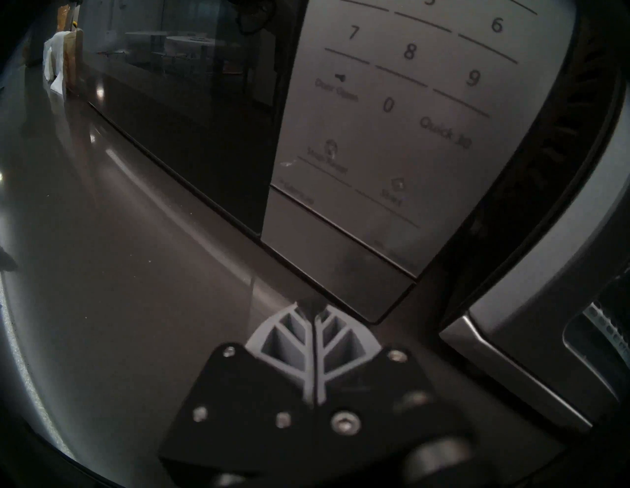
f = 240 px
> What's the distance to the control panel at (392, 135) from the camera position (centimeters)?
8.0 cm
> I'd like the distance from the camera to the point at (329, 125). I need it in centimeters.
9.1 cm
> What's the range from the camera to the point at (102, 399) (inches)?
3.1 in
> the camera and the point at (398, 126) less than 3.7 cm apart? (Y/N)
N
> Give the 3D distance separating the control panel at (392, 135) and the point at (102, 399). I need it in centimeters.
15.6 cm
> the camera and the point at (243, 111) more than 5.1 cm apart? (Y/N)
Y
